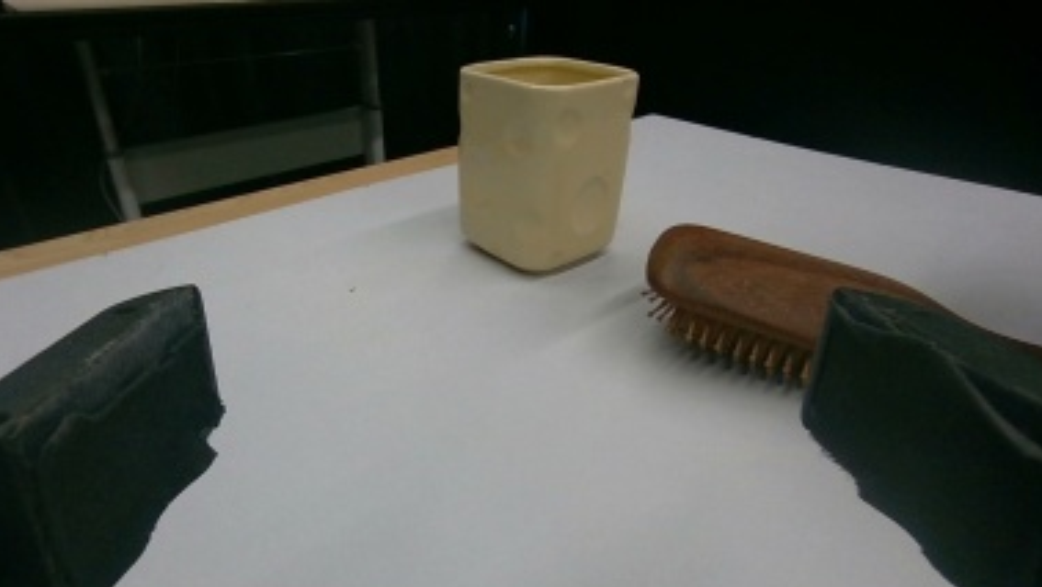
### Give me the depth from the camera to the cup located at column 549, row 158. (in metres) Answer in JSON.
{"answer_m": 0.319}

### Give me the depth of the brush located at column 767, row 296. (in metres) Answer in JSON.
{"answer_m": 0.258}

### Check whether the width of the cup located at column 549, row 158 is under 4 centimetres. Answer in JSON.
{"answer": false}

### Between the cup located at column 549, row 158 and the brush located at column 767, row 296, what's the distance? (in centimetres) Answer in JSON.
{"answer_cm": 13.1}

